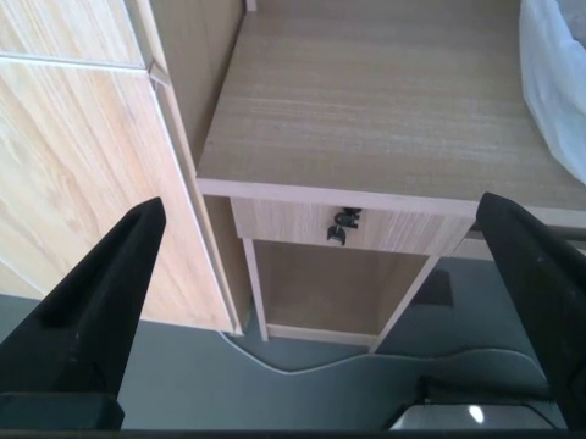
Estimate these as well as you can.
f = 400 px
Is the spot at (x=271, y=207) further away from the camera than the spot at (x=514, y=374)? No
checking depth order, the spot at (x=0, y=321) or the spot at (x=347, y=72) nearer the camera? It's the spot at (x=347, y=72).
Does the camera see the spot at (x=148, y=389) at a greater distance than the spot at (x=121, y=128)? Yes
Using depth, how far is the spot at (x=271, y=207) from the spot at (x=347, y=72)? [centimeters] Roughly 21.3cm.
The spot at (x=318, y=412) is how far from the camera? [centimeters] That's 98.3cm.
